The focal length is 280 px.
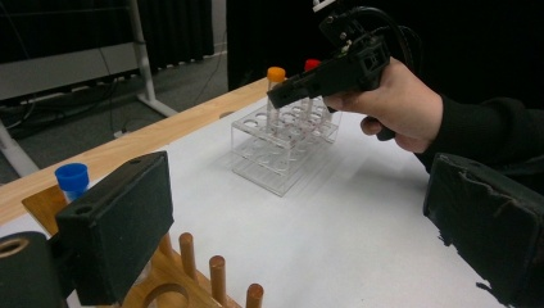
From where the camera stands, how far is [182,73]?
91.66 inches

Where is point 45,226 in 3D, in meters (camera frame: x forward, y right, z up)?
(0.177, -0.145, -0.046)

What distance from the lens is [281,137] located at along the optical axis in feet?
1.021

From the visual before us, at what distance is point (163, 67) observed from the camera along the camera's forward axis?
233.8 cm

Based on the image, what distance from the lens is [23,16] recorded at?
1469 millimetres

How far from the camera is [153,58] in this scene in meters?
2.221

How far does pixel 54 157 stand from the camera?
4.419ft

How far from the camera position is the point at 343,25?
0.264m

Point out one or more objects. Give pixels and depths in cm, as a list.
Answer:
- blue-capped tube (71, 177): 16.3 cm

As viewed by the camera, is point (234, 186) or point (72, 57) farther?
point (72, 57)

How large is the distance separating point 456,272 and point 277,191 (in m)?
0.197

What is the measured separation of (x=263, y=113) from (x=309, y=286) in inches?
8.22

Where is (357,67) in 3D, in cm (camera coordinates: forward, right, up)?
(26.1, 8.0, 8.2)

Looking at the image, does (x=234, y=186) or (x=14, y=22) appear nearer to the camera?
(x=234, y=186)

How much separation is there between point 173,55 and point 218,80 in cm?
46.6

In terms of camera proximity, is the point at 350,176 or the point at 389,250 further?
the point at 350,176

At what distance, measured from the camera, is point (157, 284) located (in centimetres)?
15.2

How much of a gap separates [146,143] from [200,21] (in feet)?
7.589
